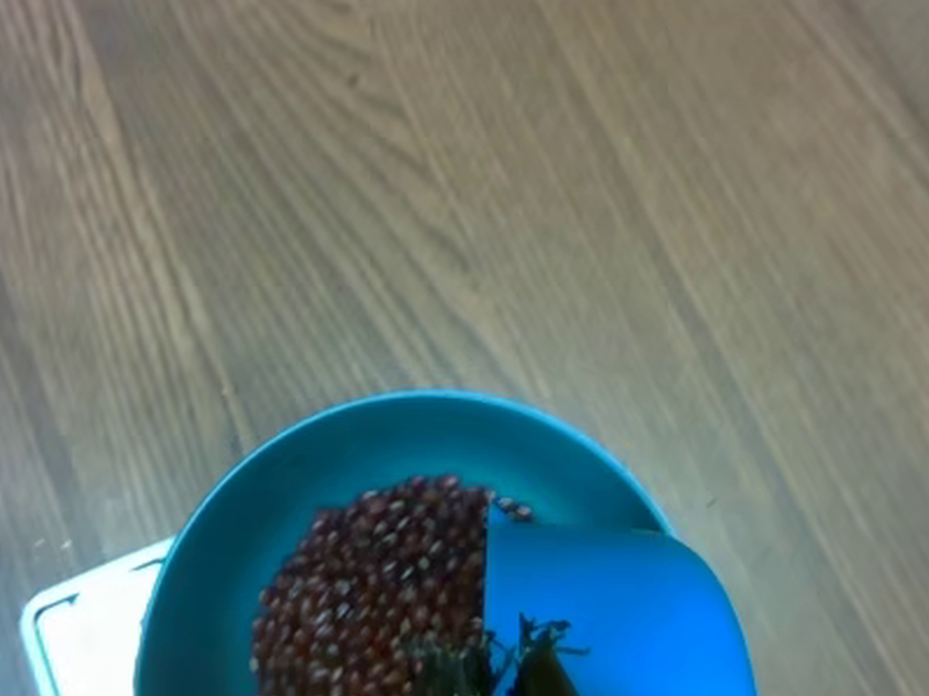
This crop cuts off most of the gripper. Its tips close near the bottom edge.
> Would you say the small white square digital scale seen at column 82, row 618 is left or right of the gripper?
left
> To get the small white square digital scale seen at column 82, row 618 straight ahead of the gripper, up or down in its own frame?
down
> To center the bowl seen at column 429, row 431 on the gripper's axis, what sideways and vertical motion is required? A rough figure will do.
left by 3 centimetres / down by 4 centimetres
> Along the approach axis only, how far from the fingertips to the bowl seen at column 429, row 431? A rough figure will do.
16 centimetres
